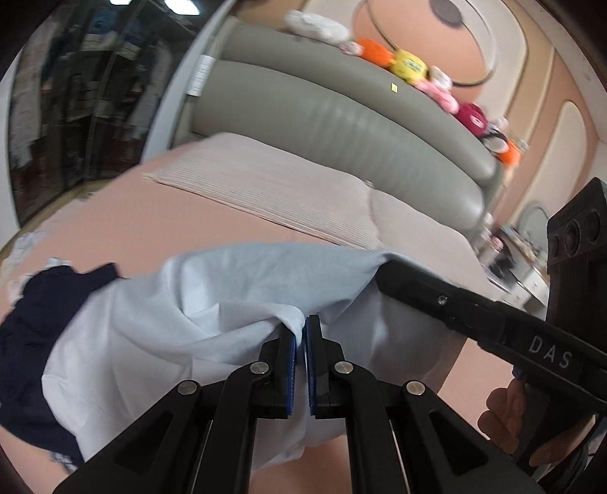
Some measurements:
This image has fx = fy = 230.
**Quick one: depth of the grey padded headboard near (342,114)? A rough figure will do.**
750 millimeters

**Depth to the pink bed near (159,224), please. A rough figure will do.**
413 millimeters

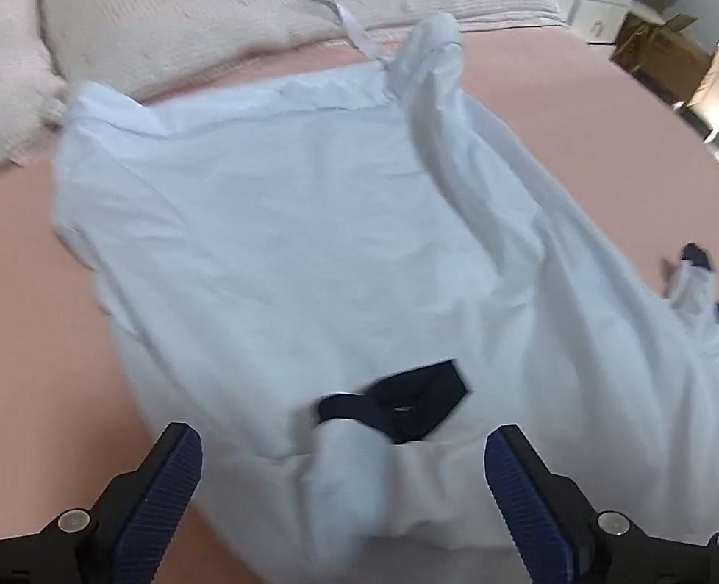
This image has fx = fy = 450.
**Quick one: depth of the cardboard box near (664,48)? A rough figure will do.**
1185 millimeters

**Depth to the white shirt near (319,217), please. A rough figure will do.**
261 millimeters

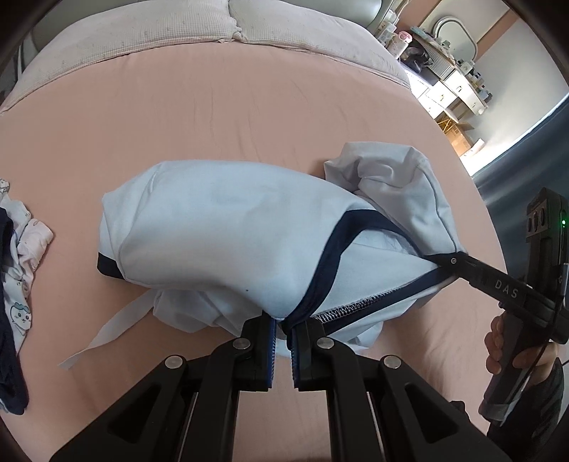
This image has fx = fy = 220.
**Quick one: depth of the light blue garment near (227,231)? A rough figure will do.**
104 millimeters

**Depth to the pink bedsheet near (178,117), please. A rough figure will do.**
221 millimeters

